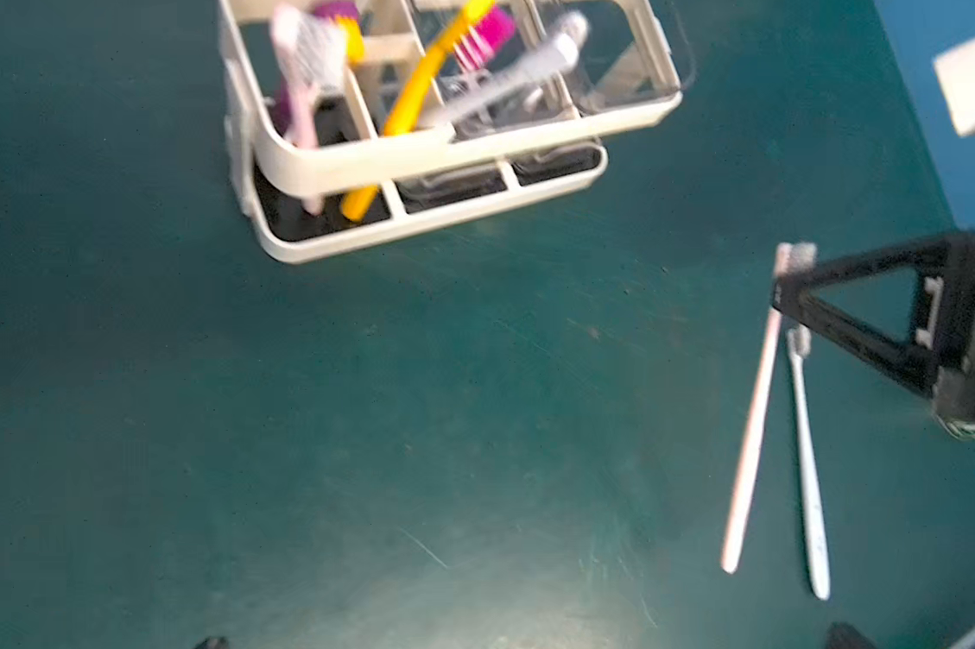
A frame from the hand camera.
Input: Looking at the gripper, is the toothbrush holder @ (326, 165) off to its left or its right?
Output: Left, as far as I can tell.
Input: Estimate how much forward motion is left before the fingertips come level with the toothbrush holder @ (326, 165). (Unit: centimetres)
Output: About 15.8 cm.
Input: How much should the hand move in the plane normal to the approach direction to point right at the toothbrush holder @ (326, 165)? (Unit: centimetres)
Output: It's 7.5 cm left and 3.6 cm up in the gripper's frame.
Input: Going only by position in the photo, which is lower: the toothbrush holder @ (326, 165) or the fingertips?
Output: The fingertips are lower in the photo.
